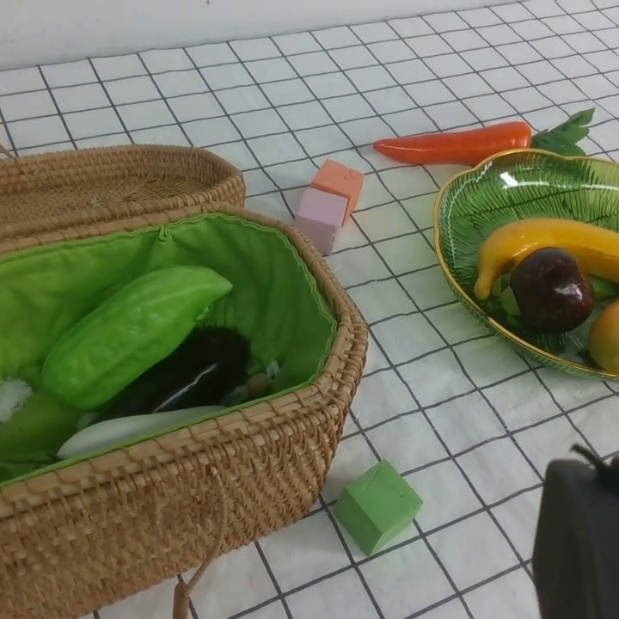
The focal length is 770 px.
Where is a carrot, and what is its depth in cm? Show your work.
Location: (467, 147)
Edges: (394, 159), (587, 131)
Size in pixels = sqrt((587 - 394)^2 + (159 - 131)^2) = 195 px
Physical size ≈ 18.1 cm
Distance = focal length * physical size / size in pixels = 770 * 18.1 / 195 = 71.5 cm
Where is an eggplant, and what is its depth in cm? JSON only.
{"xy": [199, 372], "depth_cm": 47.4}
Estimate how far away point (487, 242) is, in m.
0.617
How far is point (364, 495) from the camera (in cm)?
45.5
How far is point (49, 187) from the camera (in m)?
0.567
